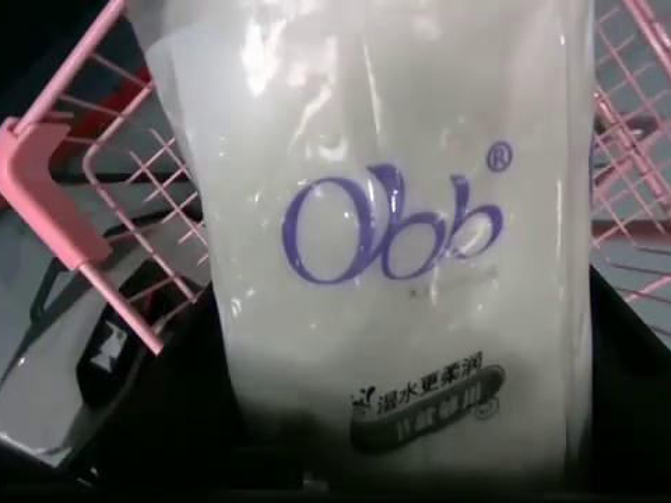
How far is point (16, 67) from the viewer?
0.856 m

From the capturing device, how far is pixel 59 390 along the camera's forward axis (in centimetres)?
85.0

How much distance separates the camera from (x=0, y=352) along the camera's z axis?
3.610 feet

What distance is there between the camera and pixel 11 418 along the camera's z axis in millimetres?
874

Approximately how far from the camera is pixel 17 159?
271 millimetres

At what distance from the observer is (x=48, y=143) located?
0.283 m

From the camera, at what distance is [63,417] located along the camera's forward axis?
0.862m

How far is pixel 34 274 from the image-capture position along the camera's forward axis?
103.4 centimetres

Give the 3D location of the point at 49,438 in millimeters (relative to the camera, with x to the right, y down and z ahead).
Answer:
(-536, 351, 876)

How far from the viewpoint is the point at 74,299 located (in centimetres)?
81.7
